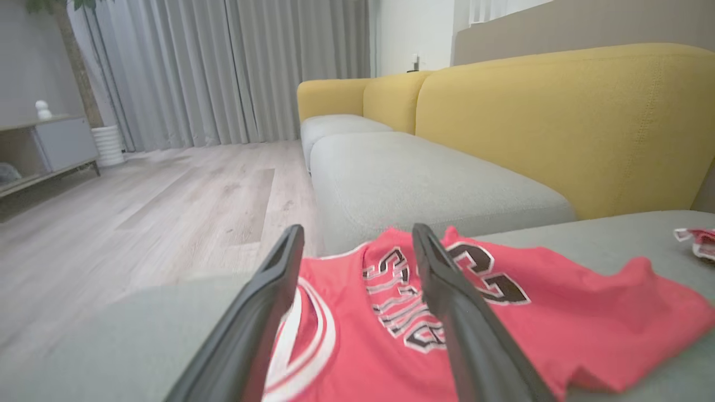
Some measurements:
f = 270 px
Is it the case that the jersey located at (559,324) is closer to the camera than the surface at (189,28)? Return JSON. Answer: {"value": true}
